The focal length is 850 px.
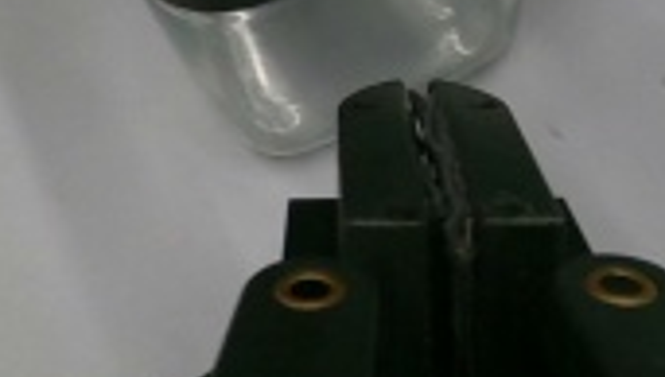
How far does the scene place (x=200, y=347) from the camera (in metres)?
0.176

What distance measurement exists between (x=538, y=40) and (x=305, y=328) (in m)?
0.139

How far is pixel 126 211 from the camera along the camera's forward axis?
0.614 ft

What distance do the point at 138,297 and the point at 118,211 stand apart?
0.065ft

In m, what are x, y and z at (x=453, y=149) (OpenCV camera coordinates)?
(0.012, -0.004, 0.085)

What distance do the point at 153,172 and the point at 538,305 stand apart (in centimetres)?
13.1

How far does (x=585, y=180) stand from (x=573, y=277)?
0.369 ft

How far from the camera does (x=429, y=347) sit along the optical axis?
78 mm

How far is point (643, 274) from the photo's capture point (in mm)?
70

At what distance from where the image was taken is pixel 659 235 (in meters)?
0.172

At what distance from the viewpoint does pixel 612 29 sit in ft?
0.614

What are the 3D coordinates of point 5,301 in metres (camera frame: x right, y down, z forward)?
(-0.069, 0.023, 0.184)

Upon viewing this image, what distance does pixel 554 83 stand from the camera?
18.5cm

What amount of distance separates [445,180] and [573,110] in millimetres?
108

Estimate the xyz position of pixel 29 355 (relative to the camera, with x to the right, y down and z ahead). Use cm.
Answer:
(-6.2, 3.4, 17.9)

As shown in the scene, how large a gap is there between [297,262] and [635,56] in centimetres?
13.6

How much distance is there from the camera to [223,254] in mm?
182

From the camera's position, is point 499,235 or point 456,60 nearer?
point 499,235

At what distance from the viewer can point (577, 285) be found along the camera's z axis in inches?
2.71
